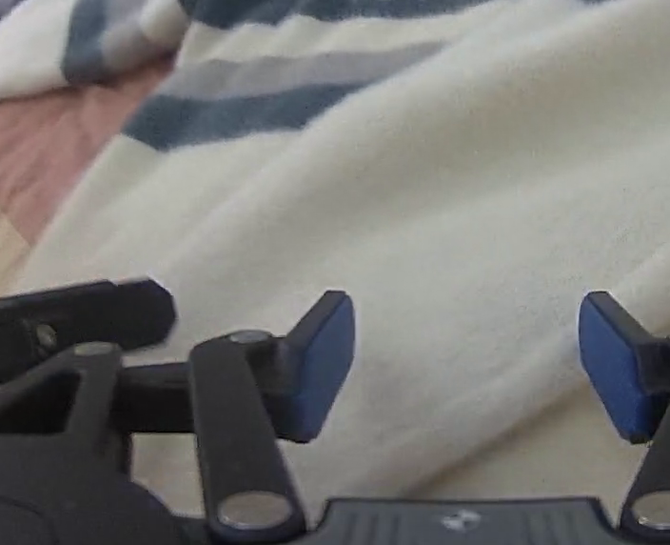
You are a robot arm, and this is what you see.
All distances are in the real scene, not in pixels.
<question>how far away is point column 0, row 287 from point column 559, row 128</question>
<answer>I get 284 mm.</answer>
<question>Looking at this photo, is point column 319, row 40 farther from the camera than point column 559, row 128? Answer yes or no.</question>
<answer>Yes</answer>
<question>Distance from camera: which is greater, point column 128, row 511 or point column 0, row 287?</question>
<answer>The farther one is point column 0, row 287.</answer>
